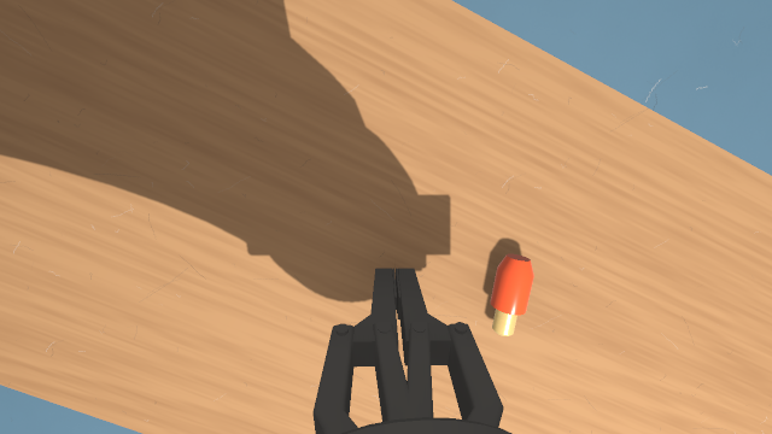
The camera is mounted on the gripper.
(1) distance gripper fingertips→the plug in cm?
Solution: 5.4 centimetres
(2) what's the forward distance to point (462, 100) from the fingertips along the approach axis
Give it in cm.
Solution: 2.9 centimetres
(3) Where's point (736, 76) relative to you, gripper frame, all three ways in cm?
Solution: 16.1 centimetres right, then 8.8 centimetres up, then 3.3 centimetres forward
(4) how far do my fingers have to go to hit point (52, 59), each way
Give it in cm.
Solution: 14.7 centimetres left, then 9.5 centimetres up, then 3.3 centimetres forward
(5) How much should the hand move in the plane at right angles to the fingers to point right at point (462, 100) in cm?
Solution: 3.2 centimetres right, then 7.8 centimetres up
